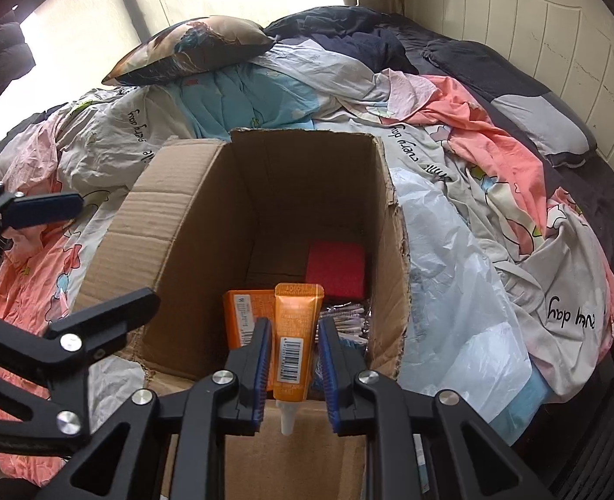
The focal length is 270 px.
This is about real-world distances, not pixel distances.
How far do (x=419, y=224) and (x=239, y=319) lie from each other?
0.247m

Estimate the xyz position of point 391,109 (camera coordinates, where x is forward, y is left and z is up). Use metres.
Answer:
(0.502, -0.184, 0.304)

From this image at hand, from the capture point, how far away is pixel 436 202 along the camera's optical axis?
32.7cm

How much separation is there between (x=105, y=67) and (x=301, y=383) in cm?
153.5

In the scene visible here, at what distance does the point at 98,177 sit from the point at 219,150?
1.378 feet

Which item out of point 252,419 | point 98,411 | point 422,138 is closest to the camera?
point 252,419

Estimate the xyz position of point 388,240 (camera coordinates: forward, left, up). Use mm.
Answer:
(218, -68, 8)

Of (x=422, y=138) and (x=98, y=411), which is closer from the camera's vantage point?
(x=98, y=411)

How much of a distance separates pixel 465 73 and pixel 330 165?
27.24 inches

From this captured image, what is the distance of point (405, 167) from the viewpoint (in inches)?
16.85

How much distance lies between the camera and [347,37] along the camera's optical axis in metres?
0.535

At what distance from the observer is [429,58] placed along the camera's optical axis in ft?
2.141

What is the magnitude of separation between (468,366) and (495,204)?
0.246 m

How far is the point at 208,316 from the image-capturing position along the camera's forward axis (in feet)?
0.822

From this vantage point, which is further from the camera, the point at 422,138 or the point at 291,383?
the point at 422,138

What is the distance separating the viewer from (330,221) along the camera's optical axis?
365 mm

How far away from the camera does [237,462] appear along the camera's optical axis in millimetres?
107

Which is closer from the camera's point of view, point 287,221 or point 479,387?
point 479,387

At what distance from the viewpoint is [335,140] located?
0.864 feet

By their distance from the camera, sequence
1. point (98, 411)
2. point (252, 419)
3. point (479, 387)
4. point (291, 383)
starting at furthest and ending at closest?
point (98, 411)
point (479, 387)
point (291, 383)
point (252, 419)

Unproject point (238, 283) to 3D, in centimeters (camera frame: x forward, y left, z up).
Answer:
(32.2, 8.5, -4.1)

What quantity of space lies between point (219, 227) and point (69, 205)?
0.532 feet

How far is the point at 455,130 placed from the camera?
459 mm
